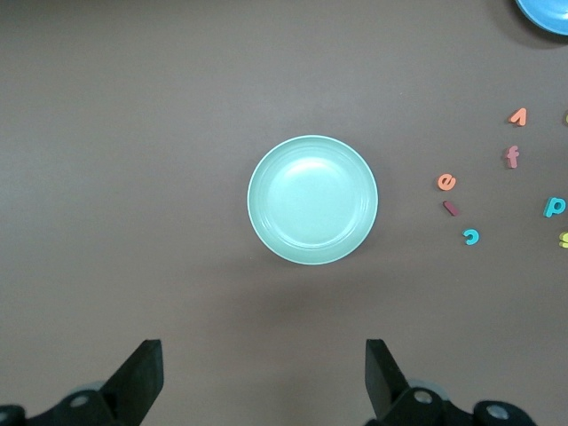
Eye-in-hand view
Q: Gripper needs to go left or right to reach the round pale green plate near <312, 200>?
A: Right.
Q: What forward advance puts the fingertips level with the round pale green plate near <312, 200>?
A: The round pale green plate near <312, 200> is 15.0 inches ahead.
